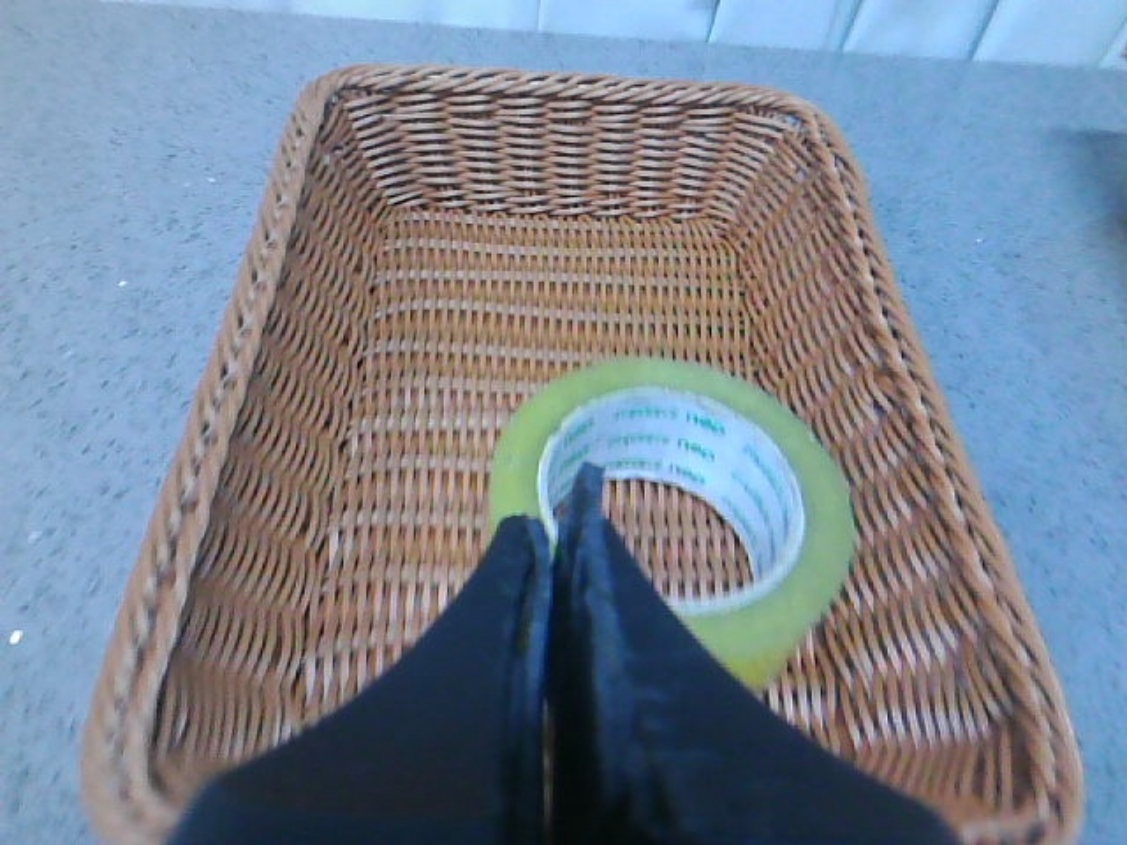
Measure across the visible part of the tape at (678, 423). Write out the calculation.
Actual span ≈ 10.9 cm
Edges: (530, 398), (838, 589)
Span in the image = √((838 - 530)² + (589 - 398)²) = 362 px
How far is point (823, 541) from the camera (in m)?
0.26
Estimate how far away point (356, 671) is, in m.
0.27
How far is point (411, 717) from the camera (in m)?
0.07
